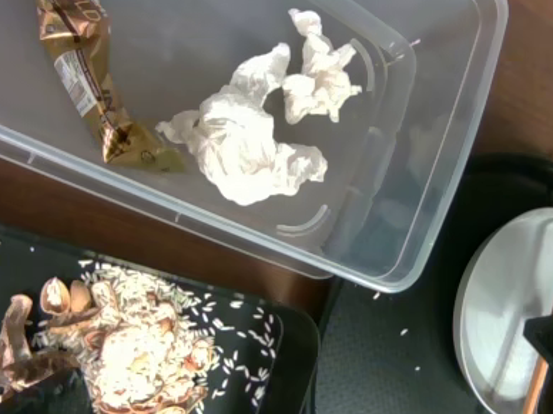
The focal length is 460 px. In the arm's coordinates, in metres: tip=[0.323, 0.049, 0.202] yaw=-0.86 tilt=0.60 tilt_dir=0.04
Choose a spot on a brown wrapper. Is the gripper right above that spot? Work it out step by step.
Brown wrapper: pixel (71, 13)
Where the gripper would land: (185, 280)
Gap right in the picture ≈ -0.062 m
Gap up in the picture ≈ 0.142 m
Picture right, in the arm's axes = (cos(yaw), sin(yaw)) = (cos(-0.86), sin(-0.86)) = (0.652, -0.758)
Picture up, in the arm's axes = (-sin(yaw), cos(yaw)) = (0.758, 0.652)
Move = gap right * picture right + gap up * picture up = -0.062 * (0.652, -0.758) + 0.142 * (0.758, 0.652) = (0.067, 0.140) m
New position = tip + move = (0.323, 0.049) + (0.067, 0.140) = (0.390, 0.189) m
Length of the move = sqrt(0.067^2 + 0.140^2) = 0.155 m
Lined up (within 0.02 m)? 0.155 >= 0.02, so no
